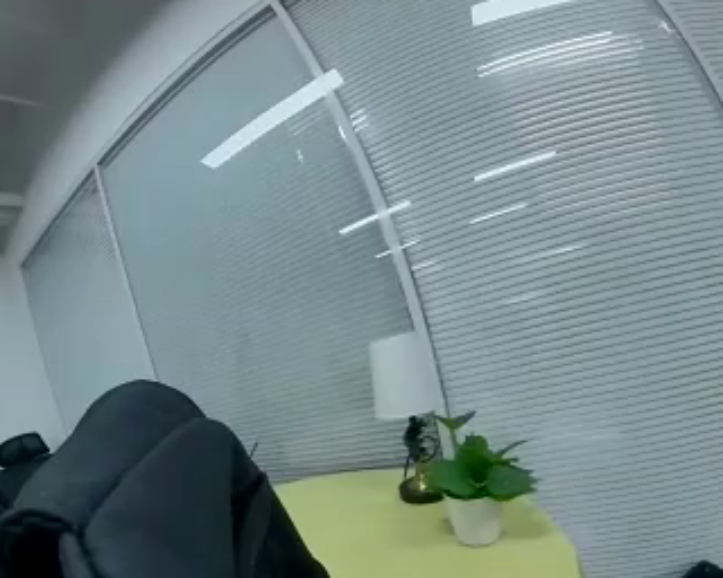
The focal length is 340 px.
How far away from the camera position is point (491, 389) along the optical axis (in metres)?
0.961

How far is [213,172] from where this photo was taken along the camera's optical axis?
1243 millimetres

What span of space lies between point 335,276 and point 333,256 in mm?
63

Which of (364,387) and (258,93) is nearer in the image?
(364,387)

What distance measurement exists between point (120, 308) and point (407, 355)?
1.338m

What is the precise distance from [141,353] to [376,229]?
1.118 m

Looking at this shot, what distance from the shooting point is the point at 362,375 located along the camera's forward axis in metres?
1.051

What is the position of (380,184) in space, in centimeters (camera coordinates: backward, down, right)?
(-108.2, -30.8, 6.3)

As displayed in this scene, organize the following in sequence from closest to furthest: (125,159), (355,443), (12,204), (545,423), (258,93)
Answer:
(545,423) < (355,443) < (258,93) < (125,159) < (12,204)

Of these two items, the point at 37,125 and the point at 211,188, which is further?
the point at 37,125

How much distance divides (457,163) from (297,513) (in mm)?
1053

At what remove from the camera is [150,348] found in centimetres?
128.8

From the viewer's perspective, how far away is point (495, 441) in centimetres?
93.7

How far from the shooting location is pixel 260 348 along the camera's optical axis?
114.8cm

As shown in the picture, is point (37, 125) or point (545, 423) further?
point (37, 125)

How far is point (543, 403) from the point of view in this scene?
3.041 ft

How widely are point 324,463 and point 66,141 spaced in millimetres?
2201

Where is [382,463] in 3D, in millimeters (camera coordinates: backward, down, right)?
(-1002, 530, 93)

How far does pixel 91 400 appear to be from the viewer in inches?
54.96

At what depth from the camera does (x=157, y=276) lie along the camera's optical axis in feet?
4.242

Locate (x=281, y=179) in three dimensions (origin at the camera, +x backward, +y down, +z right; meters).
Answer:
(-1.168, -0.374, -0.249)

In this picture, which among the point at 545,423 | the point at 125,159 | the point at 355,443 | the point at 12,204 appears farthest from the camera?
the point at 12,204

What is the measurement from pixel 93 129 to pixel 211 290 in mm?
1213
